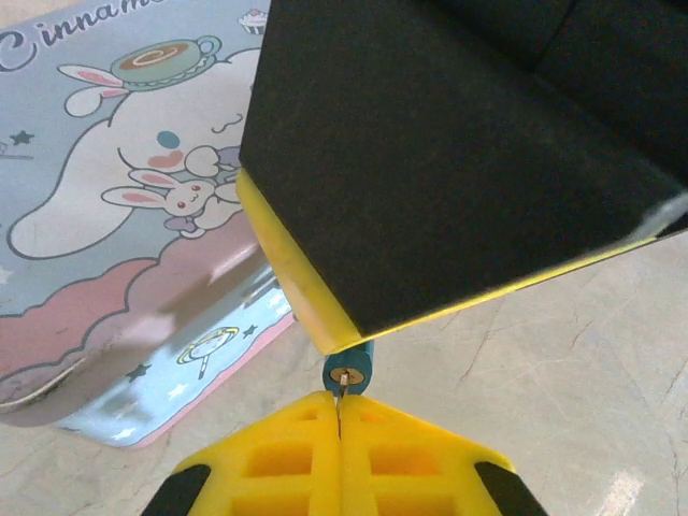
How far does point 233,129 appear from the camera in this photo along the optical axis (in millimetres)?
130

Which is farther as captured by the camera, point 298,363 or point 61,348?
point 298,363

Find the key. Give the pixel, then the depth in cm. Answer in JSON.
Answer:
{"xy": [342, 378], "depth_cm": 9.8}

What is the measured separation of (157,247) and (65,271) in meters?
0.02

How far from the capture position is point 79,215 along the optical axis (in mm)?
113

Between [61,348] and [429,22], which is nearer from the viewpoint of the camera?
[429,22]

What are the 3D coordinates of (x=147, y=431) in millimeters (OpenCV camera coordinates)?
(-62, 57, 138)

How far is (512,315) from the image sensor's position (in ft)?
0.60

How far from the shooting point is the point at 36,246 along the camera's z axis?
107mm

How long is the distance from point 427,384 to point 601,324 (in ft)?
0.28

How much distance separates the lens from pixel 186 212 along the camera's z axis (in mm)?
115

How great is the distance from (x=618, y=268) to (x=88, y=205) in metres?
0.22

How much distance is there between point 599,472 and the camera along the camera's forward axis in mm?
151

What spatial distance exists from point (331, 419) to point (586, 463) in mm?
126

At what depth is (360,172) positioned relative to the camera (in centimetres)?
5.2

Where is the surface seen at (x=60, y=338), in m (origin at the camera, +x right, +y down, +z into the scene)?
(-0.064, 0.018, 0.097)

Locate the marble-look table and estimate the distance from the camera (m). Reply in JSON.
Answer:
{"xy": [581, 355], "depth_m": 0.175}

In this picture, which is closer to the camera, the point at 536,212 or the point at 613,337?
the point at 536,212

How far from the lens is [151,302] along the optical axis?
0.10 m
